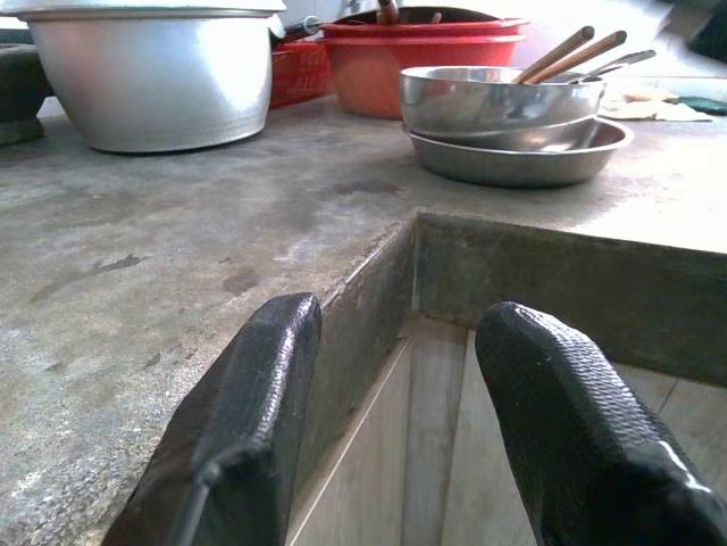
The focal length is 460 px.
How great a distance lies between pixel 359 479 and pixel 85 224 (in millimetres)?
223

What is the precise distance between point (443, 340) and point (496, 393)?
0.245 m

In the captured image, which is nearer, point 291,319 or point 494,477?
point 291,319

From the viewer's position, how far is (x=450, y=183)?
0.334 m

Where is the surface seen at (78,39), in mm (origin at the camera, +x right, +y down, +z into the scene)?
(-226, -179, 355)

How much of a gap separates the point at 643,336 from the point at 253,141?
385 millimetres

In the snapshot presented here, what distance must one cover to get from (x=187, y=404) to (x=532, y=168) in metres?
0.290

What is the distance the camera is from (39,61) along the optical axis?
456mm

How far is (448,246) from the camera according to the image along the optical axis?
11.26 inches

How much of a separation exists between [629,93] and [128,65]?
64.8cm

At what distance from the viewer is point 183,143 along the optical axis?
419mm

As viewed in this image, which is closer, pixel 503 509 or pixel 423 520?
pixel 503 509

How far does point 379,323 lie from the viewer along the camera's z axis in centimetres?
25.9

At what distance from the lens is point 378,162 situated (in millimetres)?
394

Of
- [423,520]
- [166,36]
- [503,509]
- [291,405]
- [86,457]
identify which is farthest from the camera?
[423,520]

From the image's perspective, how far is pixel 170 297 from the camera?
0.636ft

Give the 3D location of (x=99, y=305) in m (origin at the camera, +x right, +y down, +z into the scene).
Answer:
(-0.111, 0.014, 0.188)

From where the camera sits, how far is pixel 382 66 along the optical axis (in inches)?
21.08

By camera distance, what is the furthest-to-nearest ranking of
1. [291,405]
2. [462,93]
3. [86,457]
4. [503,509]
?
[503,509] → [462,93] → [86,457] → [291,405]

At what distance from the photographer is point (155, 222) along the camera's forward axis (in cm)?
27.1

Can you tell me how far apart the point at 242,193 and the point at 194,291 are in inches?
5.40

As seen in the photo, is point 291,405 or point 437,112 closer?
point 291,405

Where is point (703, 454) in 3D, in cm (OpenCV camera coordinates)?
(22.8, 12.6, 31.5)
